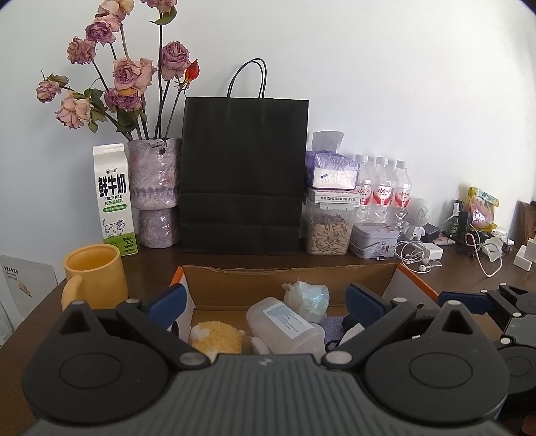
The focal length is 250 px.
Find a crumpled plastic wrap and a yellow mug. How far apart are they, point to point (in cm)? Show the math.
Crumpled plastic wrap: pixel (306, 297), depth ~ 29.2 cm
Yellow mug: pixel (93, 275), depth ~ 26.9 cm
Gap across the image ~ 27.7 cm
Depth gap = 29.2 - 26.9 = 2.3 cm
Distance = sqrt(gap across the image**2 + depth gap**2) = sqrt(27.7**2 + 2.3**2) = 27.8 cm
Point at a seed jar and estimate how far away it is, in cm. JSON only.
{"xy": [328, 231], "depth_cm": 52.7}
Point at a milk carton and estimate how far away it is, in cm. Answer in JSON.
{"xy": [115, 201], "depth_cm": 43.4}
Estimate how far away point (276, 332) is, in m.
0.22
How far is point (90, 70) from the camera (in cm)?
46.4
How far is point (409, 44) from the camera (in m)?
0.50
